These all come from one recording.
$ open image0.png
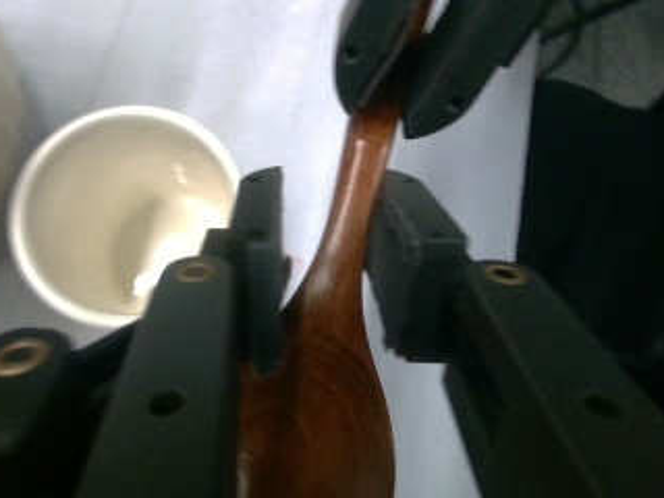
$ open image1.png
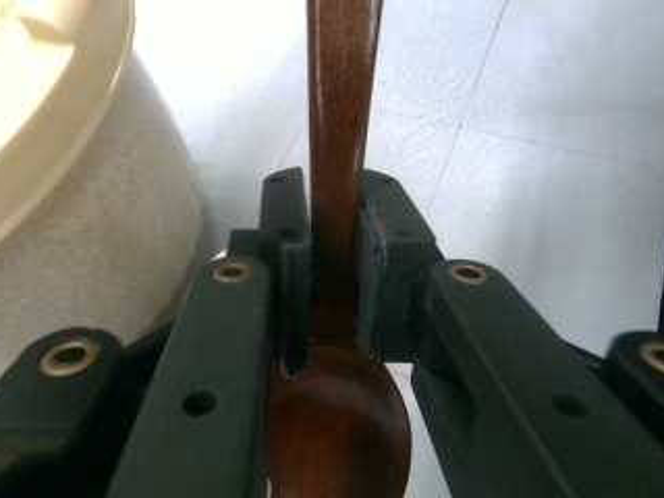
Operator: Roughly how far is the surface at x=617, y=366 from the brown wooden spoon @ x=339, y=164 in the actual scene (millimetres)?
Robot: roughly 60 millimeters
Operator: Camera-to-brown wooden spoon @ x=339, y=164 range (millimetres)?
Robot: roughly 97 millimeters
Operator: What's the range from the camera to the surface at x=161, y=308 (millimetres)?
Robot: roughly 217 millimeters
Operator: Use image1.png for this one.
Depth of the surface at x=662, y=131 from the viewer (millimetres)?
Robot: roughly 254 millimeters
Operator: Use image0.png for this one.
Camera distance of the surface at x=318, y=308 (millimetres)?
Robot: roughly 85 millimeters
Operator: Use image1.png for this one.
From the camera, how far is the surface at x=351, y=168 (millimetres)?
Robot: roughly 98 millimeters
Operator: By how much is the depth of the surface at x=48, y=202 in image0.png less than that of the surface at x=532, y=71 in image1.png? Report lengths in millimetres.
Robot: 164 millimeters
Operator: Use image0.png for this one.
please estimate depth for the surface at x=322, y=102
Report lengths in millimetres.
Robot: roughly 210 millimeters
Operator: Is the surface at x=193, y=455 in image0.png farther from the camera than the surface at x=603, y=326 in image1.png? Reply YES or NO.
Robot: NO
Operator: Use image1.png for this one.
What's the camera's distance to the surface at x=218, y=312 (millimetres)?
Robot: roughly 70 millimeters
